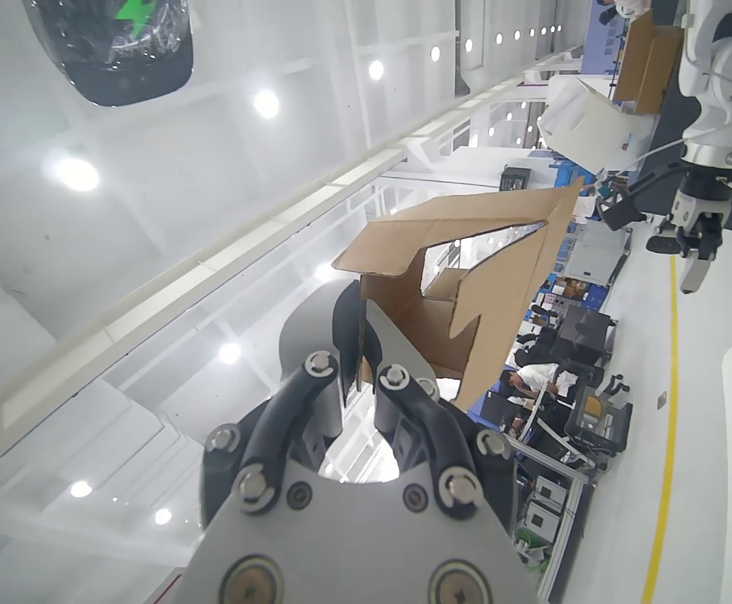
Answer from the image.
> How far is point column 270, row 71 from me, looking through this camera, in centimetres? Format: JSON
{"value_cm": 427.1}
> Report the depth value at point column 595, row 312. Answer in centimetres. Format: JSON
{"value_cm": 388.3}
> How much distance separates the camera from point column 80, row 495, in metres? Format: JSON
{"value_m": 3.667}
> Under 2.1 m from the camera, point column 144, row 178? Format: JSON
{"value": false}
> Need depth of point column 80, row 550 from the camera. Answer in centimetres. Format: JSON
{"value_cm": 350.3}
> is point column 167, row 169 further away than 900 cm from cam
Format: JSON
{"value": false}
